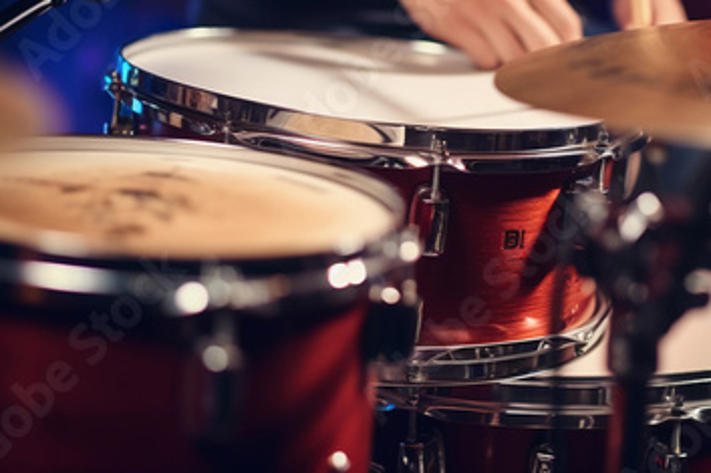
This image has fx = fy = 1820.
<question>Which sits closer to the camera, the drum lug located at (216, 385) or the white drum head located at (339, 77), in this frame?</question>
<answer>The drum lug</answer>
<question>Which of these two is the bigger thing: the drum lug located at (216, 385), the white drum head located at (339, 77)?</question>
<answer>The white drum head</answer>
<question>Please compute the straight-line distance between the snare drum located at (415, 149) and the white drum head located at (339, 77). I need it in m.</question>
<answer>About 0.18 m</answer>
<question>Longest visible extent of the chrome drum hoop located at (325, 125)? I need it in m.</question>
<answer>About 0.33 m</answer>
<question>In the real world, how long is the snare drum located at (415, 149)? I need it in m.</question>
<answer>About 0.35 m</answer>
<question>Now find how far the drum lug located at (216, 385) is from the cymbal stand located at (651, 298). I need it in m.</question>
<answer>About 0.25 m</answer>
